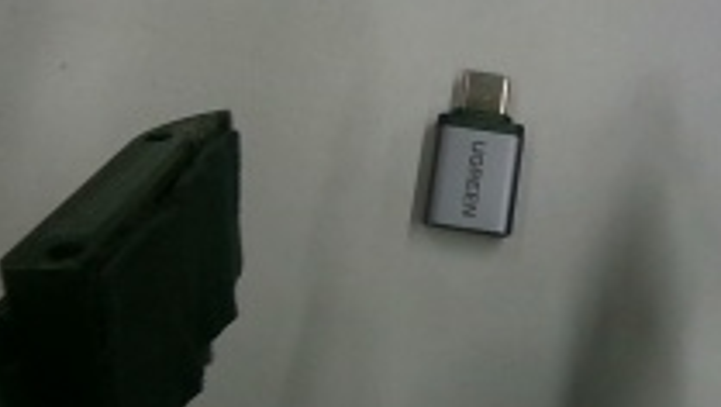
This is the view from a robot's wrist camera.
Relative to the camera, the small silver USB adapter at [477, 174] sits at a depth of 0.12 m.
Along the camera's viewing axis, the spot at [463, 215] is 0.12 m out.
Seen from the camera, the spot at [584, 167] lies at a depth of 0.12 m.
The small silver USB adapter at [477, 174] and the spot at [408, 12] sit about 0.03 m from each other.
